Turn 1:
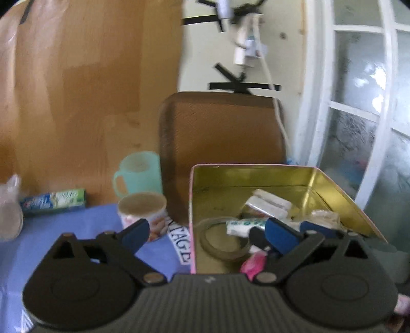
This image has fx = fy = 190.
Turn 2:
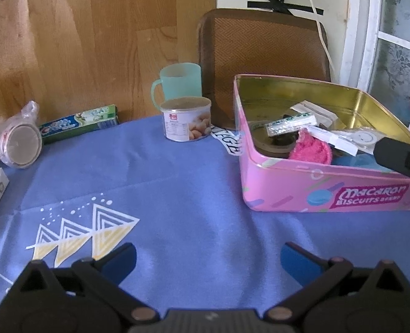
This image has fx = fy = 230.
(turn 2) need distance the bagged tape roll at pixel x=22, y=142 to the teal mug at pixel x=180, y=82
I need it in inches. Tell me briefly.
I get 12.5 in.
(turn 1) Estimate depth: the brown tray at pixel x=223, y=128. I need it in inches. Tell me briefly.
17.5 in or so.
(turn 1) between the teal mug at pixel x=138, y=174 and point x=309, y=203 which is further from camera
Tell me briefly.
That's point x=309, y=203.
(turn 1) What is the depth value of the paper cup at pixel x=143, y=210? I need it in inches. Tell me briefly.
Roughly 11.1 in.
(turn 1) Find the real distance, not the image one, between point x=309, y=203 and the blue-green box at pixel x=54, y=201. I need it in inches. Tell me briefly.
Roughly 23.0 in in a straight line.
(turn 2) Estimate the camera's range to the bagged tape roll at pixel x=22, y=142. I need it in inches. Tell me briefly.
About 12.8 in.
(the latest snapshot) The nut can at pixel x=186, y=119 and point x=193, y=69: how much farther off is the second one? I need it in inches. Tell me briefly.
Point x=193, y=69 is farther by 2.9 in.
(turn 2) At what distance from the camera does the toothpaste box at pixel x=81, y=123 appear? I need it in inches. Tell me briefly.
Looks like 16.3 in.
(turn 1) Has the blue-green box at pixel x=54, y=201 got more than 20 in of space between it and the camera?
nope
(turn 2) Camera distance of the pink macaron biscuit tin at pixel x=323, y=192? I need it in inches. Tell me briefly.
Roughly 8.3 in.
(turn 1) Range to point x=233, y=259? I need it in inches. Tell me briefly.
It's about 10.1 in away.
